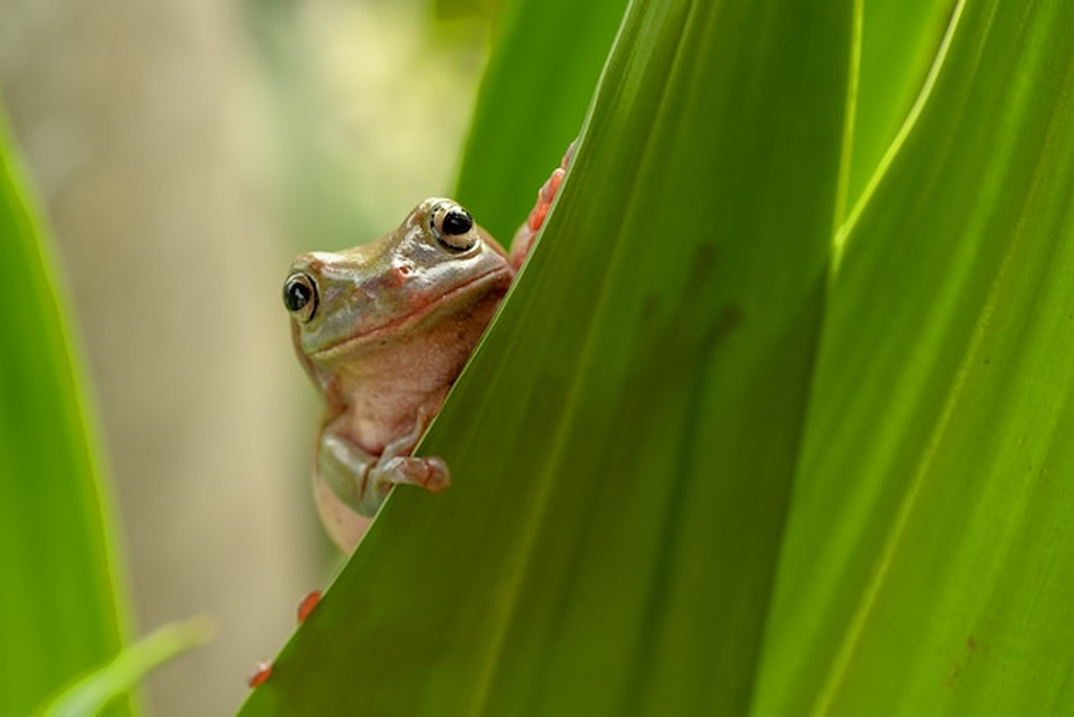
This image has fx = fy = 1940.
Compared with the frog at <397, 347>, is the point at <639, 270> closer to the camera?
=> yes
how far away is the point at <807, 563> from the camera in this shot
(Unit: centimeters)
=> 16.7 cm
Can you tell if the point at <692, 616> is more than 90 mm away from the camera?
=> yes
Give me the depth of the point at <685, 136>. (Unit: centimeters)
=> 15.4 cm
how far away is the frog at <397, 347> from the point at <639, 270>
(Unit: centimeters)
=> 5.3 cm
